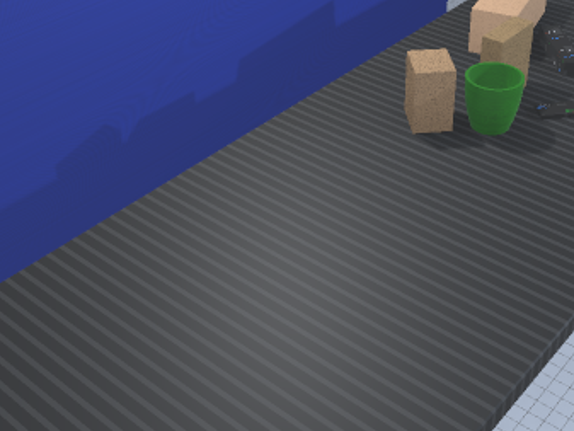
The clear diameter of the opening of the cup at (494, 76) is 7.0 cm.
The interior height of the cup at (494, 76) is 7.2 cm.
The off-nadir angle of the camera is 52°.
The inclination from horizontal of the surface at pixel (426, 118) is 90°.
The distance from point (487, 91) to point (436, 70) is 7.1 cm.
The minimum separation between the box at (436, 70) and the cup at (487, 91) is 1.6 cm.
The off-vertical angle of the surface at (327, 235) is 90°.
